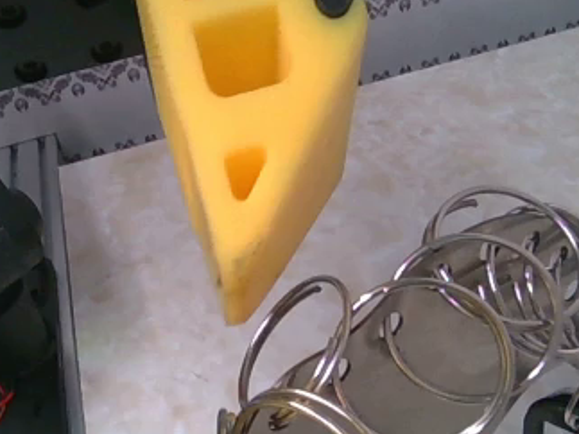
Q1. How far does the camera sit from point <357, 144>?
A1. roughly 64.8 centimeters

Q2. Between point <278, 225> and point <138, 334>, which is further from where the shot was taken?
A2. point <138, 334>

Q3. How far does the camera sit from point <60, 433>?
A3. roughly 41.6 centimeters

